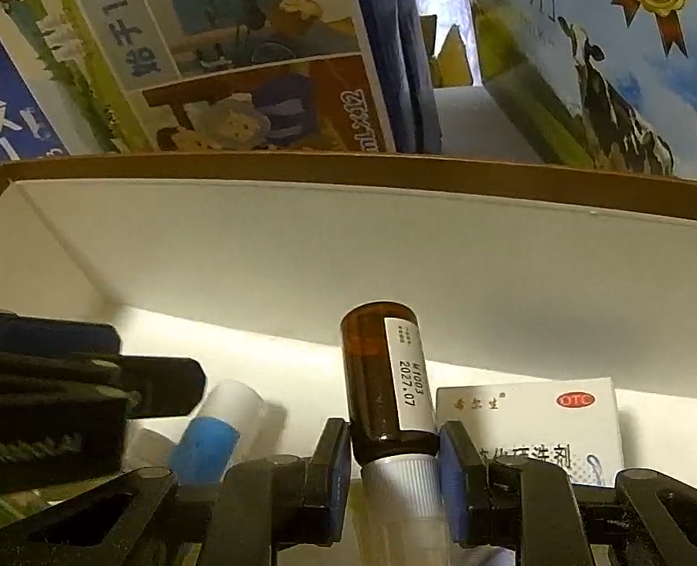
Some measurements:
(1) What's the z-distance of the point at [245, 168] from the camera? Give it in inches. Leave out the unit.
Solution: 8.0
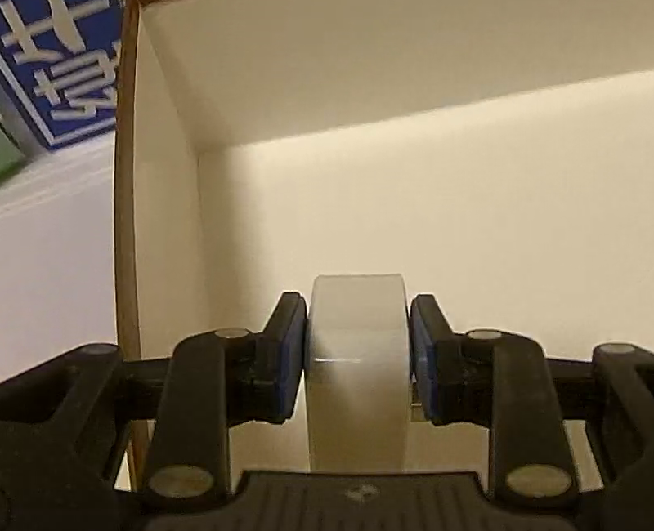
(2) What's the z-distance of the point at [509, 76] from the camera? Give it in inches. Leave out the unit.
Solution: 12.0
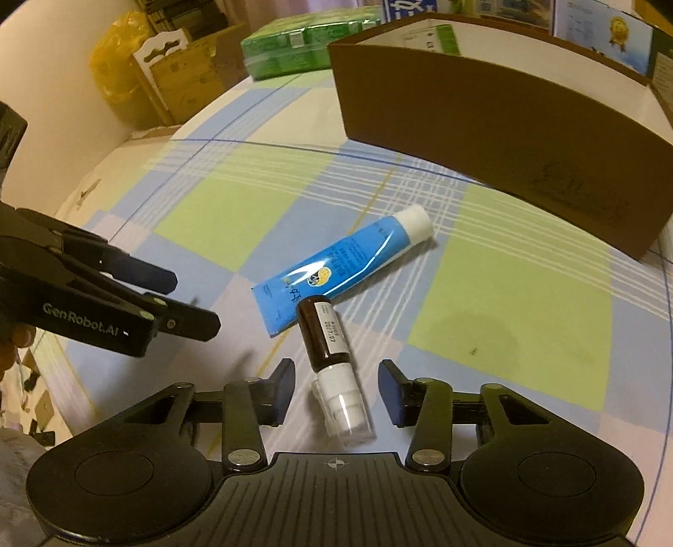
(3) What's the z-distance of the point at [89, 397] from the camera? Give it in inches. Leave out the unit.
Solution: 8.3
